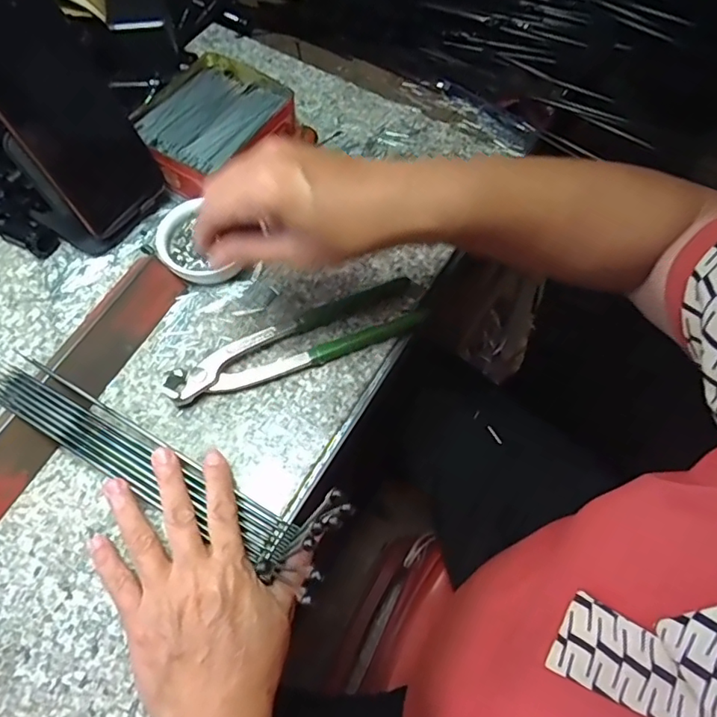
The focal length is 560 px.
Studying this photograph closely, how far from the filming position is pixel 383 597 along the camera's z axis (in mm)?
1055

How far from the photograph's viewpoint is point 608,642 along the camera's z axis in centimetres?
26.2

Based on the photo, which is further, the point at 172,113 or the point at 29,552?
the point at 172,113

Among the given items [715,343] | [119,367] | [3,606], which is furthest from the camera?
[119,367]

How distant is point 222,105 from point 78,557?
1.276ft

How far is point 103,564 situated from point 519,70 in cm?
57.9

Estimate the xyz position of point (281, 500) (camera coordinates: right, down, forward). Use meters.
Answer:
(-0.052, 0.096, 0.375)

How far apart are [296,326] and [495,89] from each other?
1.156 ft

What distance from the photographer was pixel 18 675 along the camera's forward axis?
325 millimetres

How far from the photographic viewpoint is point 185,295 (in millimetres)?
439

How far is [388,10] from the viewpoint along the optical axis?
59.9cm

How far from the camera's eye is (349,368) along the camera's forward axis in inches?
16.57

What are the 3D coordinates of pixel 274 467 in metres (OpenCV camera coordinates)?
(-0.058, 0.076, 0.384)

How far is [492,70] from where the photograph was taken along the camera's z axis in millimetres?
579

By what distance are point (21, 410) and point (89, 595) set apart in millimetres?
128

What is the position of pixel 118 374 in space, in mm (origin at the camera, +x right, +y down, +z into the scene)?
(-178, 12, 412)

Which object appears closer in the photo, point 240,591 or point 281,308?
point 240,591

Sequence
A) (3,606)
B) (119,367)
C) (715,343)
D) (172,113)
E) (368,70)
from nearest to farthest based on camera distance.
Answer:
1. (715,343)
2. (3,606)
3. (119,367)
4. (172,113)
5. (368,70)

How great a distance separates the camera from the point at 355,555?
1037 millimetres

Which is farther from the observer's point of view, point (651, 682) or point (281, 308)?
point (281, 308)

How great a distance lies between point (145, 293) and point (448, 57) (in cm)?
40.4

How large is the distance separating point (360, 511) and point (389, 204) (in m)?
0.846

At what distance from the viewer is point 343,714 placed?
19.10 inches
